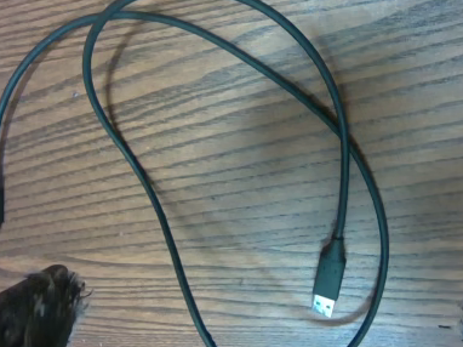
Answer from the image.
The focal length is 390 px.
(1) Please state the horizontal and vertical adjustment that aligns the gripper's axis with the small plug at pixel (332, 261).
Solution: Right by 30 millimeters, down by 74 millimeters
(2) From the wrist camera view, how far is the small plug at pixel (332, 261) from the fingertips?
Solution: Approximately 125 millimeters
